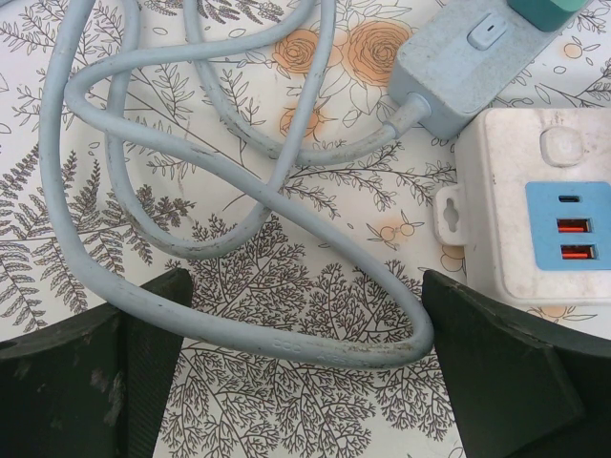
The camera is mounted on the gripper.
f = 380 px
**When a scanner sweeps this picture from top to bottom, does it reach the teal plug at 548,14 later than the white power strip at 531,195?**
no

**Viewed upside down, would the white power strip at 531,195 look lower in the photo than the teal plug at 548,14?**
no

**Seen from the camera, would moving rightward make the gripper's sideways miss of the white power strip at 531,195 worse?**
no

